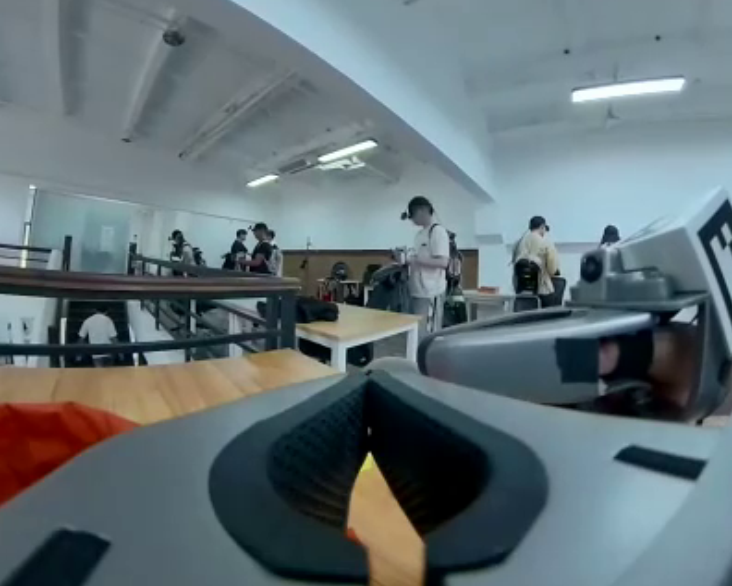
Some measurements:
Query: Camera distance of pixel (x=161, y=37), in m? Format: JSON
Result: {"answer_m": 1.82}
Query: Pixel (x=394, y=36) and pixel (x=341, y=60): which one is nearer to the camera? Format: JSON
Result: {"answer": "pixel (x=341, y=60)"}
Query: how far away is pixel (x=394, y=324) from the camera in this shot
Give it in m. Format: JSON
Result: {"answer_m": 1.67}
